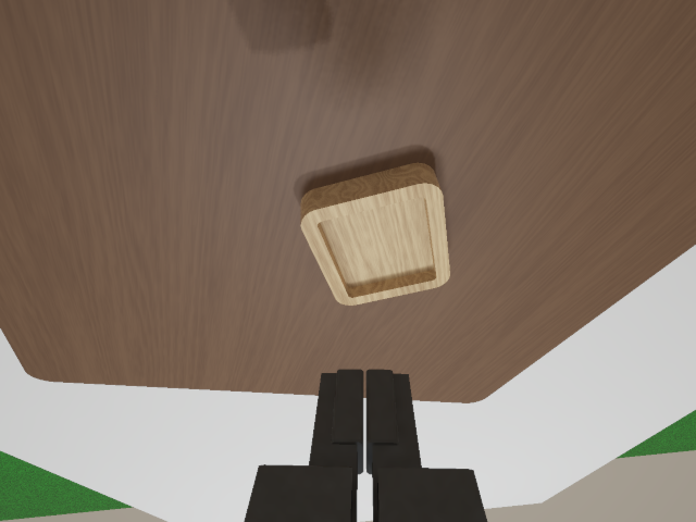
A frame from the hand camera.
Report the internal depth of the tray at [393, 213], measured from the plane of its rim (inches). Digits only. 0.3
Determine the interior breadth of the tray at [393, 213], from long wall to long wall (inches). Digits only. 2.2
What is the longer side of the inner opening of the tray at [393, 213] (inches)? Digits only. 2.7
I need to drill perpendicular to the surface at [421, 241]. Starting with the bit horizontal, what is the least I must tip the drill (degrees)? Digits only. 90
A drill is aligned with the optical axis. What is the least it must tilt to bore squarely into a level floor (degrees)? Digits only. 49
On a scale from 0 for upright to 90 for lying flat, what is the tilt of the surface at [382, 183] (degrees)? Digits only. 0
